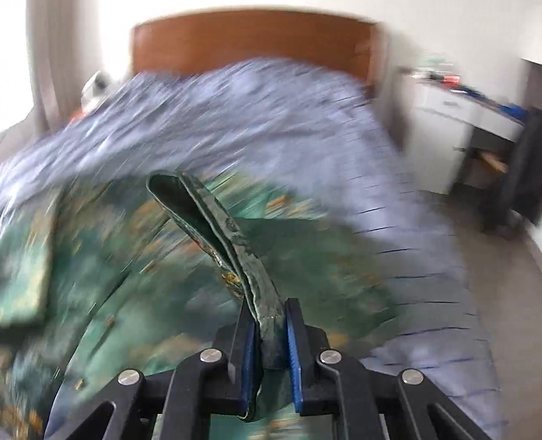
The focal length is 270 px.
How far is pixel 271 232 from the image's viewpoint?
1.332ft

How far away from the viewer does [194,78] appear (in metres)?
1.481

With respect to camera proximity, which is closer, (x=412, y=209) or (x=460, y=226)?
(x=412, y=209)

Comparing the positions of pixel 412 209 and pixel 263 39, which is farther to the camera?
pixel 263 39

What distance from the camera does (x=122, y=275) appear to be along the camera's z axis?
1.099 ft

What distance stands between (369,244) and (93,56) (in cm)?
266.8

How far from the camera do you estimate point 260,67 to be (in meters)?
1.324

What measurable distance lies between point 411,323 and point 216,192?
0.400 m

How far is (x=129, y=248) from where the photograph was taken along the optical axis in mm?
384

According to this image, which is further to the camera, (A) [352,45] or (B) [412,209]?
(A) [352,45]

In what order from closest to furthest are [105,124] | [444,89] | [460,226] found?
[105,124] → [444,89] → [460,226]

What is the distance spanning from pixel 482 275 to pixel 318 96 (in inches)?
50.25

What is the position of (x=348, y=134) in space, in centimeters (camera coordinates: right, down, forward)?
(28.2, -31.3, 91.4)

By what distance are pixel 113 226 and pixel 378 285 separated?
450 millimetres

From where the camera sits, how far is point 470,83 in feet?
4.708

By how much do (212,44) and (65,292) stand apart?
5.830ft

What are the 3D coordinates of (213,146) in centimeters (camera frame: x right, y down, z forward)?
(-16.7, -21.5, 75.1)

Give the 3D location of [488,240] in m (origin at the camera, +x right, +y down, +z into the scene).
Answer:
(1.403, 0.113, 1.307)

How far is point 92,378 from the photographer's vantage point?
199 mm

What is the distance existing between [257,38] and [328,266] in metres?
1.674

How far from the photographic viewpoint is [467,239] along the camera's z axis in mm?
1296

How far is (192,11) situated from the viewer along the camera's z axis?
1.396 m

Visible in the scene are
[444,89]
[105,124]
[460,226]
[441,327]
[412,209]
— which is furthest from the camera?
[460,226]
